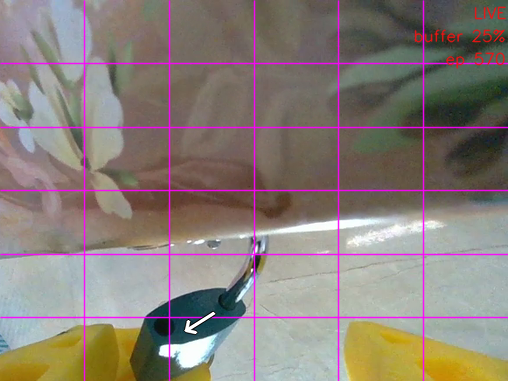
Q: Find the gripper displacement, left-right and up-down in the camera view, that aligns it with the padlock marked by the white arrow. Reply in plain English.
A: You'd go 1.0 centimetres left and 1.4 centimetres up.
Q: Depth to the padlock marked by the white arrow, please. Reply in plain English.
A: It's 7.8 centimetres away.
